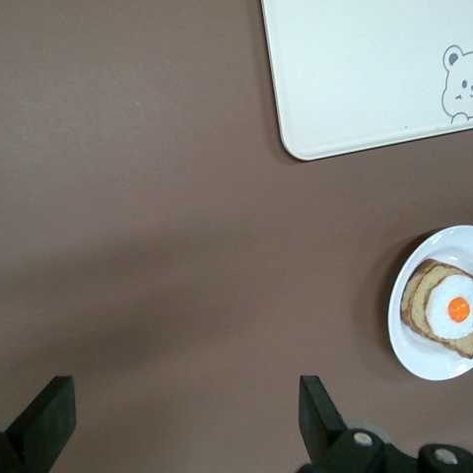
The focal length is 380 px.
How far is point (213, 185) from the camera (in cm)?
43.1
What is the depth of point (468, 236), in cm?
52.0
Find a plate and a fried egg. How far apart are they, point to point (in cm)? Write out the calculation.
Plate: pixel (466, 246), depth: about 53.2 cm
Fried egg: pixel (455, 301), depth: about 52.1 cm
Difference in the image plane: about 7.8 cm
Depth difference = 53.2 - 52.1 = 1.1 cm
Total distance = sqrt(difference in the image plane^2 + depth difference^2) = sqrt(7.8^2 + 1.1^2) = 7.9 cm
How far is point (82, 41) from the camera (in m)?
0.370
